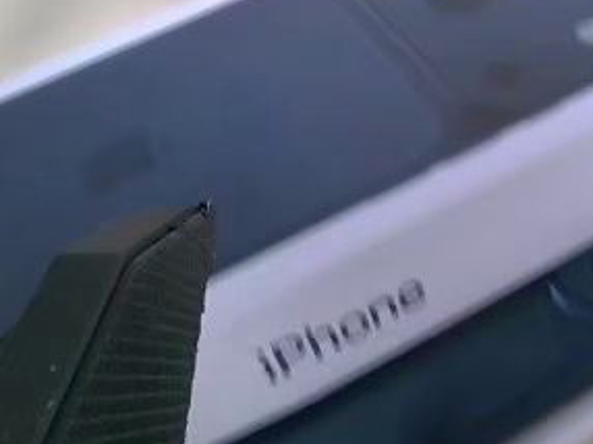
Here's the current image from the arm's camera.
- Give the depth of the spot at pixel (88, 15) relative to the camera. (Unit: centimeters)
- 23.6 cm.
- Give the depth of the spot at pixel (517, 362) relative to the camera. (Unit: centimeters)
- 14.8 cm.
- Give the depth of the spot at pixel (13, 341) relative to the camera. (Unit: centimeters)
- 7.1 cm.
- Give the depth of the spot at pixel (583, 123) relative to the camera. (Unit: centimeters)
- 13.3 cm.
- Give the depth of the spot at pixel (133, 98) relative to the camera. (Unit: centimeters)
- 16.2 cm.
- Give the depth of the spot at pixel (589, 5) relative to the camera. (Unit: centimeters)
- 15.0 cm.
